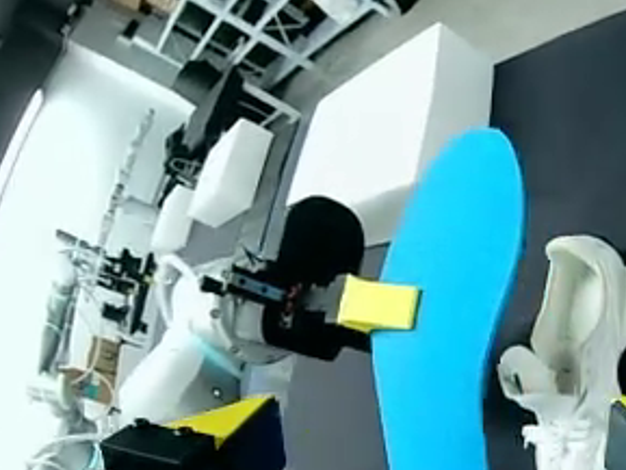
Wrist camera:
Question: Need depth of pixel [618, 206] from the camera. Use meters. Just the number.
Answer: 0.44

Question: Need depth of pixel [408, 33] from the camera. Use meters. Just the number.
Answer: 2.87

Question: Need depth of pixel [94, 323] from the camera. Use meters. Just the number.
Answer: 4.10

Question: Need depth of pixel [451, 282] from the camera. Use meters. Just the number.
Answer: 0.20

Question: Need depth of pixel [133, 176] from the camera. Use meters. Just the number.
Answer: 4.42

